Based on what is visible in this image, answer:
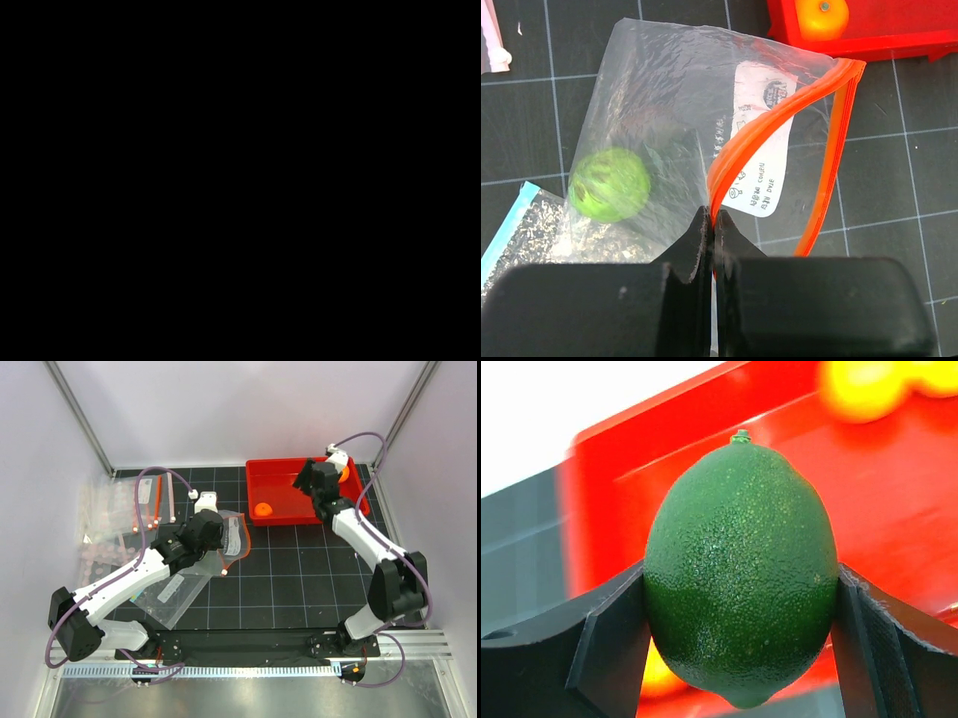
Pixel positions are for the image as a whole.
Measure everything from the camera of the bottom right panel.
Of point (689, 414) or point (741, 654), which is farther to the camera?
point (689, 414)

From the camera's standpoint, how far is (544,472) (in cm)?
52.8

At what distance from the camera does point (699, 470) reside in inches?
4.86

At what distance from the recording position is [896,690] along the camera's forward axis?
0.083m

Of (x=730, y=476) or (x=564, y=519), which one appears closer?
(x=730, y=476)

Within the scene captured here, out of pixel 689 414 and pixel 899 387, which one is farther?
pixel 689 414

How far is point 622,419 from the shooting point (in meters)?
0.389

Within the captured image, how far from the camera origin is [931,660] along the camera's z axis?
67 millimetres

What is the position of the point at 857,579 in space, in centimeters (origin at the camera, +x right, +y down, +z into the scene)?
(4.5, 1.3, 12.1)

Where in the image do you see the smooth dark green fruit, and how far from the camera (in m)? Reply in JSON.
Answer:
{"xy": [741, 567], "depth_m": 0.106}

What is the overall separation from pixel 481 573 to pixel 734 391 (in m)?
0.406

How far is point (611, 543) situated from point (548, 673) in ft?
1.048

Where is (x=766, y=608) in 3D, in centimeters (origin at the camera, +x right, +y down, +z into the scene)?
(1.3, 1.9, 10.6)

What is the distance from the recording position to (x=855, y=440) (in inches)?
14.37

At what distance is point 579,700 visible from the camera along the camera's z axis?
0.088 metres

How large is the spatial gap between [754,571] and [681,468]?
1.132ft

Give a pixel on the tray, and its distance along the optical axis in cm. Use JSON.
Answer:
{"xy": [940, 519], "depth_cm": 31.5}

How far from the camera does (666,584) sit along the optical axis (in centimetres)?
11.5

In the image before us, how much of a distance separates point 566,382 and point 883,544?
375mm
